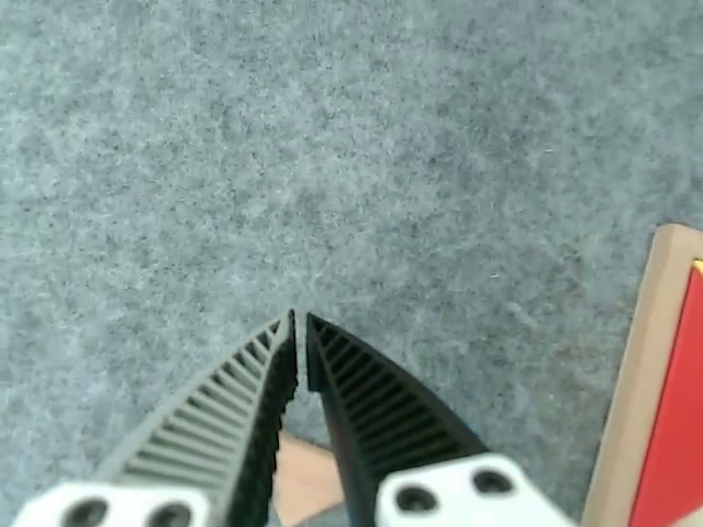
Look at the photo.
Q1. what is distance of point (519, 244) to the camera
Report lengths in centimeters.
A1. 17.6 cm

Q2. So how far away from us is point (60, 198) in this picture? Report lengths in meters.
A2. 0.164 m

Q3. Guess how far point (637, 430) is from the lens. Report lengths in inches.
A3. 6.5 in

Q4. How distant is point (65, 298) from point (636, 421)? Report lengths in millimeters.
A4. 191 mm

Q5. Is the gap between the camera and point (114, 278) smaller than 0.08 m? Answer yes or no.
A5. no

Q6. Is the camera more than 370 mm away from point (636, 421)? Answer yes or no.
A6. no

